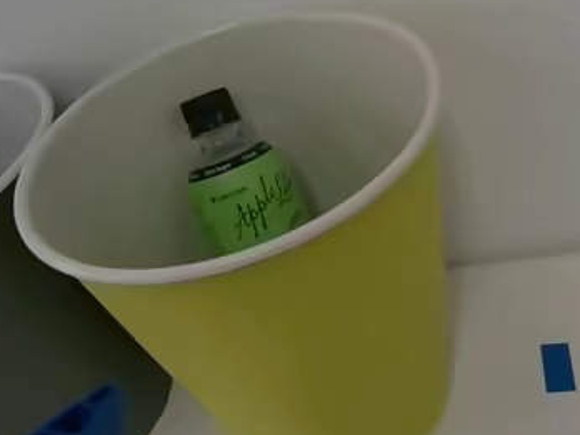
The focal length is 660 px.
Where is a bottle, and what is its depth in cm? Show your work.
Position in the image: (240, 190)
Edge pixels: (189, 186), (277, 150)
Size in the image = √((277 − 189)² + (186 − 150)²) = 95 px
Real size ≈ 5.6 cm
Depth = focal length × real size ÷ size in the image = 660 × 5.6 ÷ 95 = 38.9 cm
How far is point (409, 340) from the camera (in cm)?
33.4
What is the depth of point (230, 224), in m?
0.392
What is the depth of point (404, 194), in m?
0.267
